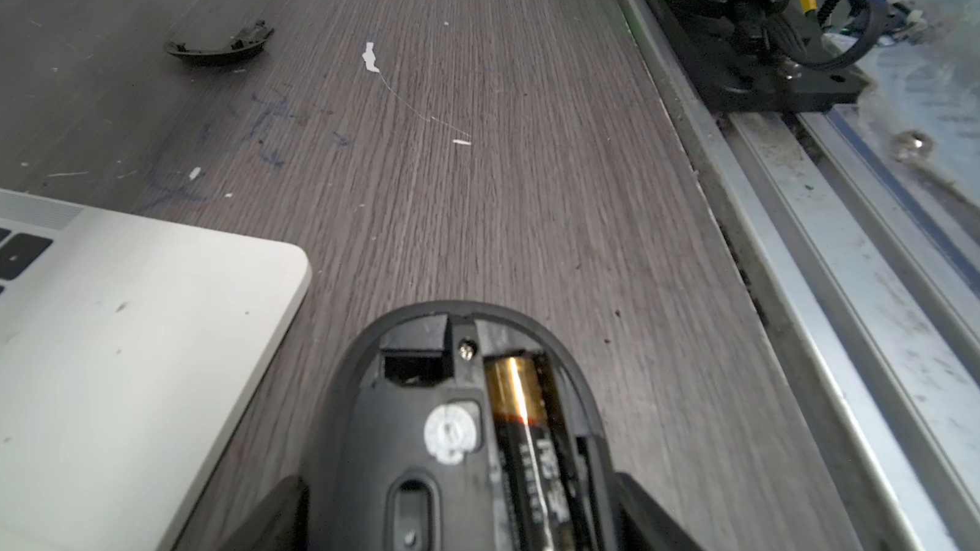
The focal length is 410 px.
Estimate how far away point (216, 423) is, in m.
0.106
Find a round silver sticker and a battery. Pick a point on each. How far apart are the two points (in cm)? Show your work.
Round silver sticker: at (449, 427), depth ≈ 8.1 cm
Battery: at (539, 506), depth ≈ 7.5 cm
Difference across the image ≈ 2.0 cm
Depth difference = 8.1 − 7.5 = 0.6 cm
Straight-line distance = √(difference across the image² + depth difference²) = √(2.0² + 0.6²) = 2.1 cm
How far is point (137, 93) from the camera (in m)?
0.213
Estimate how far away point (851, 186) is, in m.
0.163
